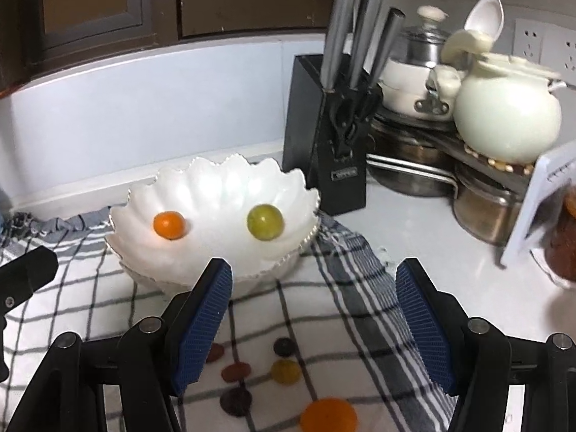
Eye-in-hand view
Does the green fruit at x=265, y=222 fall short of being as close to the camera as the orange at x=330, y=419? yes
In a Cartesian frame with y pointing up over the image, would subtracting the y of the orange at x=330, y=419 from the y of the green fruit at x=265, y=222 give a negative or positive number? positive
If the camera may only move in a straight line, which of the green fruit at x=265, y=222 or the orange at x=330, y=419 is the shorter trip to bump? the orange
